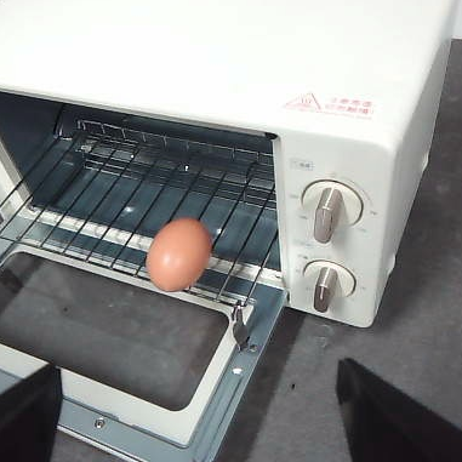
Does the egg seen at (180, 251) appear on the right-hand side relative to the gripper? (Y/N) N
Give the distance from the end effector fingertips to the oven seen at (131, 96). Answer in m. 0.260
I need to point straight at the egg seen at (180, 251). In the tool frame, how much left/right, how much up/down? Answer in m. 0.014 to the left and 0.077 down
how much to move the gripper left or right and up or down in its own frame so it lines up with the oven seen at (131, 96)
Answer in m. 0.043 to the left and 0.036 up
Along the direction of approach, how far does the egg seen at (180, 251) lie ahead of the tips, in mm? 270
